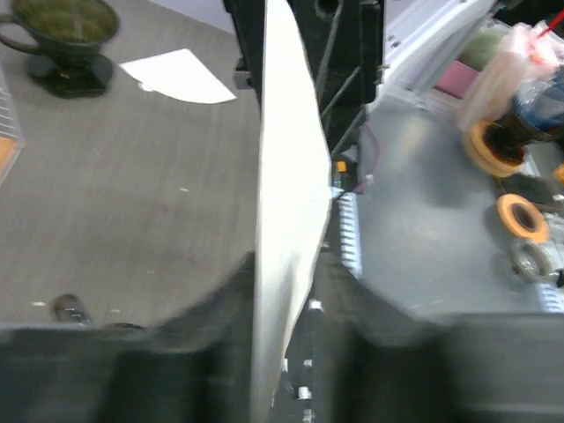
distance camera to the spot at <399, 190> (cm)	59.9
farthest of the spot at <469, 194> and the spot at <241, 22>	spot at <469, 194>
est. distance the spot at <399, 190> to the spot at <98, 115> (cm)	43.9
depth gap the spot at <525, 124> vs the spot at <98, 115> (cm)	15.1
